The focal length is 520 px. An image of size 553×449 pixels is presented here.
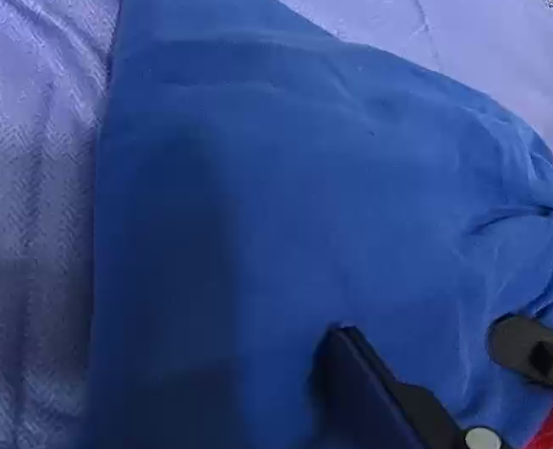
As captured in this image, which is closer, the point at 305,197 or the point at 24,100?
the point at 305,197

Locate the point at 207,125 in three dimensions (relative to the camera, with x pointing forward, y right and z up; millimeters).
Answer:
(126, -17, 24)

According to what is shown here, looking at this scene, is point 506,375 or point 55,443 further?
point 506,375

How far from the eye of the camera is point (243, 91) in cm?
13.3

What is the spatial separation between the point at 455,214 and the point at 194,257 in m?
0.081

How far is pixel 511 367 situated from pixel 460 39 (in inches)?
10.80

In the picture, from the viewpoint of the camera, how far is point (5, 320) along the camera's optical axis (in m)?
0.125

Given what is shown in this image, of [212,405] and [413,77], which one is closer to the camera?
[212,405]

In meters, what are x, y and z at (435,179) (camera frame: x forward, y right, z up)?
(0.150, 0.048, 0.012)

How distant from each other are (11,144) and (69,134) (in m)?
0.020

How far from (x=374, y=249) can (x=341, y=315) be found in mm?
19

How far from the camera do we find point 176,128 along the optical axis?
0.127 meters

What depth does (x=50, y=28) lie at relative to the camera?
0.166 m

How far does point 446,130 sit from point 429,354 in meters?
0.070

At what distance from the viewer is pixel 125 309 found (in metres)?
0.111

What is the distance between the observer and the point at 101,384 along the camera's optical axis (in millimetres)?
105

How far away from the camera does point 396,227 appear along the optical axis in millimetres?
136

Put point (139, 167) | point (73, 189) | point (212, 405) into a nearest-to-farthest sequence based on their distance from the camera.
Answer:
point (212, 405) → point (139, 167) → point (73, 189)

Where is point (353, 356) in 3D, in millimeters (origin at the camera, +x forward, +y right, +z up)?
(105, 17, -27)

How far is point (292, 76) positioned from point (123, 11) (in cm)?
7.5

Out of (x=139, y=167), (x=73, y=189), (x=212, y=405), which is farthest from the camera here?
(x=73, y=189)

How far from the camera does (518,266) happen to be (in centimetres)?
15.9

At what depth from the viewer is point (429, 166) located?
150mm
